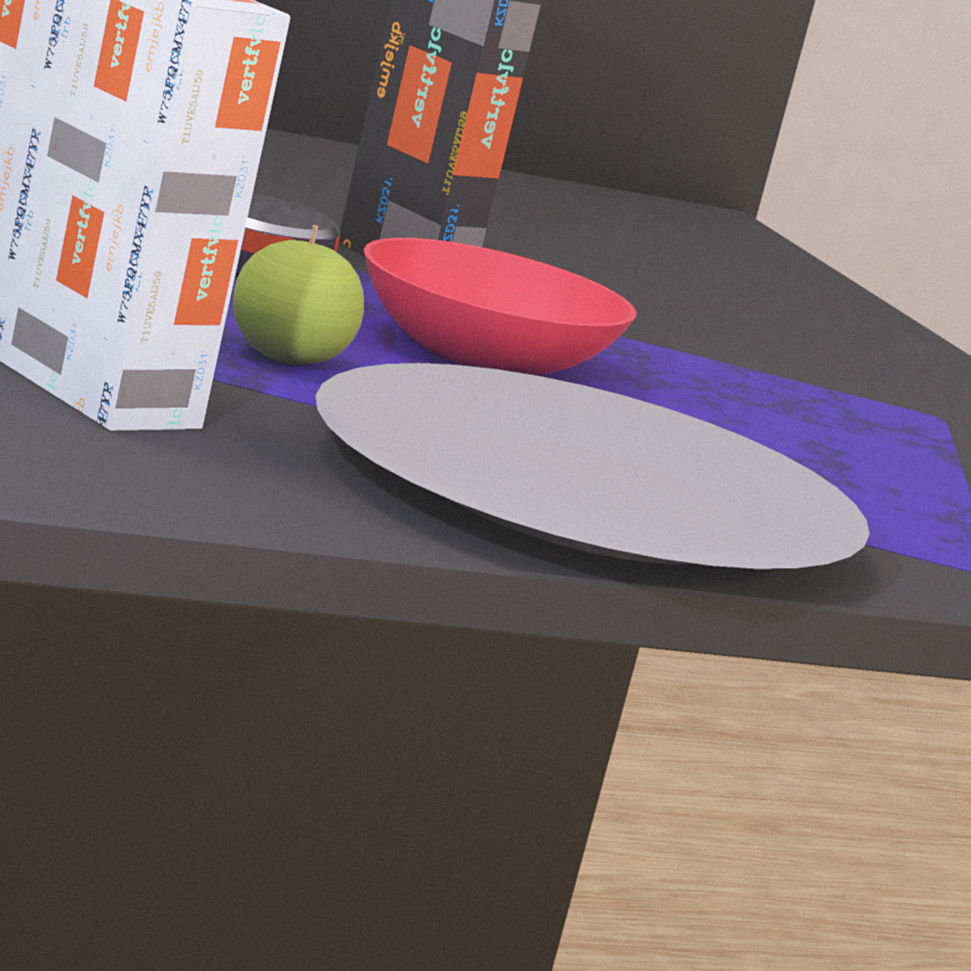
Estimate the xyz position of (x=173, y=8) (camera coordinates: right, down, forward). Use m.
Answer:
(-0.135, -0.206, 1.136)

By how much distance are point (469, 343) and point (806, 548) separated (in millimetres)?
271

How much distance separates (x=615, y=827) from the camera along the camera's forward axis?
2.979 m

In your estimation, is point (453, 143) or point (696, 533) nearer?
point (696, 533)

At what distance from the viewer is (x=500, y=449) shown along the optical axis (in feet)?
4.224

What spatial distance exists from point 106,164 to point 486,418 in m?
0.249

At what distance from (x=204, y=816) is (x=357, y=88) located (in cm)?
61.5

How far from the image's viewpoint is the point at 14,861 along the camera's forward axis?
213.2 cm

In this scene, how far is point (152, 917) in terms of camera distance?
219.1cm

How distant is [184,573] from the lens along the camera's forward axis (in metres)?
1.079

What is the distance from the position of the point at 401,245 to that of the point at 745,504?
0.314 metres

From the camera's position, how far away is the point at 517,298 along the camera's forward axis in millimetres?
1527

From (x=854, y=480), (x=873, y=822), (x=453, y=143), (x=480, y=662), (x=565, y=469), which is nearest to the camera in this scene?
(x=565, y=469)

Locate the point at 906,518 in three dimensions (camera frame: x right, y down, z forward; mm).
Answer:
(217, 17, 1359)

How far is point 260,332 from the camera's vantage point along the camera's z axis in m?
1.334

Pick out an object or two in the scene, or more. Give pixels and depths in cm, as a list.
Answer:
- plate [591,467]: 129.4 cm

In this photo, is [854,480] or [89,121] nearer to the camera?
[89,121]

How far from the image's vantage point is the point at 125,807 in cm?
214.7
